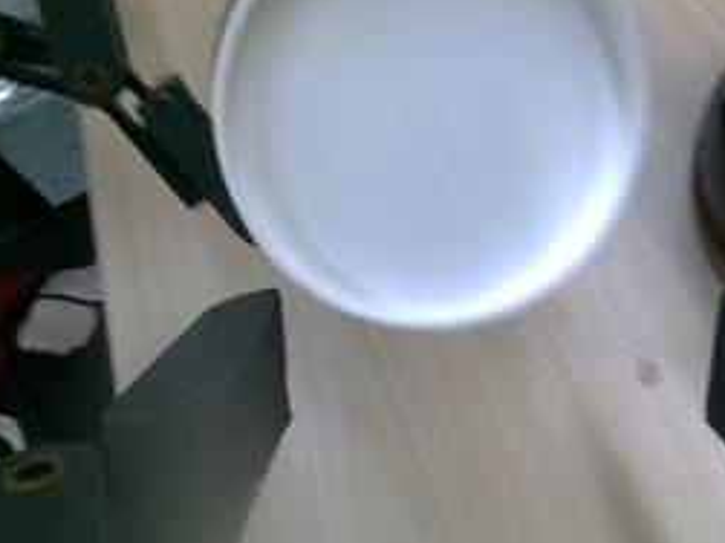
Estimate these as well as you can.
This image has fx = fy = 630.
1. Which is the far one, the point at (x=440, y=82) or the point at (x=550, y=420)?
The point at (x=550, y=420)
2. If you measured from the camera, how much farther would the point at (x=382, y=440) be than the point at (x=535, y=79)?
9.6 cm
3. How far from the camera would you say the point at (x=394, y=168) is?
8.0 cm
4. What's the depth to the point at (x=350, y=212)?
8.2 cm
5. Estimate the distance from the camera to the point at (x=388, y=535).
16.4 cm
